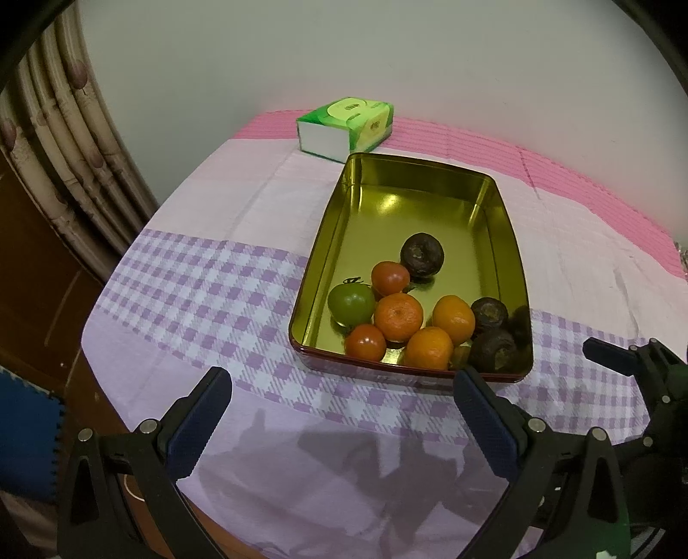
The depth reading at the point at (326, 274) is 24.4 centimeters.
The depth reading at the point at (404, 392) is 19.2 centimeters.
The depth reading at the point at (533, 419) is 6.3 centimeters.
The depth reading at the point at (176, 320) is 23.1 centimeters.
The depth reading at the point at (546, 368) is 18.8 centimeters.
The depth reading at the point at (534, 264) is 24.9 centimeters.
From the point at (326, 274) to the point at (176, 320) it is 16.0 centimeters.
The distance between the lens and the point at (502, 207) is 22.9 centimeters.
